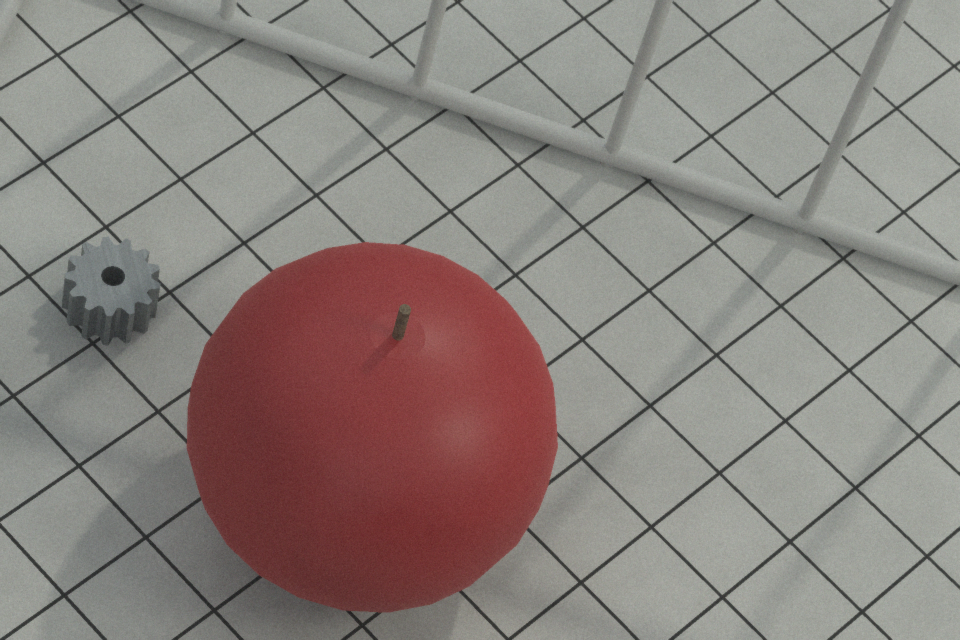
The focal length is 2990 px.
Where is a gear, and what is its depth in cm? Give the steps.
Pixel: (111, 290)
Endpoints: (105, 344), (116, 245)
Span in the image = √((116 − 105)² + (344 − 245)²) = 100 px
Real span ≈ 2.4 cm
Depth = focal length × real span / span in the image = 2990 × 2.4 / 100 = 71.8 cm
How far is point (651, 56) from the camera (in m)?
0.719
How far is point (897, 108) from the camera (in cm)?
78.4
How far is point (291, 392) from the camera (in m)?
0.623
